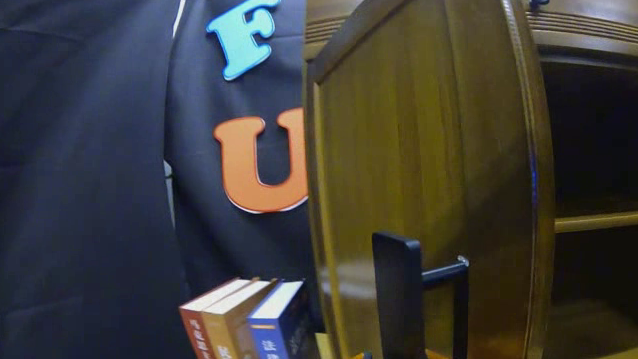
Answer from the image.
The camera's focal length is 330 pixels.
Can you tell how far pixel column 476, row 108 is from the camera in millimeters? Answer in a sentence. The estimated depth of pixel column 476, row 108 from the camera is 122 mm.
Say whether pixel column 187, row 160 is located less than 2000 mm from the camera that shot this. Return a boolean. true
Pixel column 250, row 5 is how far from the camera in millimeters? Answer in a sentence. The camera sees pixel column 250, row 5 at a depth of 851 mm.
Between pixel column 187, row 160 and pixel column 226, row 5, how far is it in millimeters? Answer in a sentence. A straight line from pixel column 226, row 5 to pixel column 187, row 160 would be 579 mm long.
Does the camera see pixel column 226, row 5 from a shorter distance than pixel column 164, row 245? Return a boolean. false
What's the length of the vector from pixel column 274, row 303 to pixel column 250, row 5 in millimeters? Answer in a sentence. Going straight from pixel column 274, row 303 to pixel column 250, row 5 covers 934 mm.
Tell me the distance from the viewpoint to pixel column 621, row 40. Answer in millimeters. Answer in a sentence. The range from the camera to pixel column 621, row 40 is 213 mm.
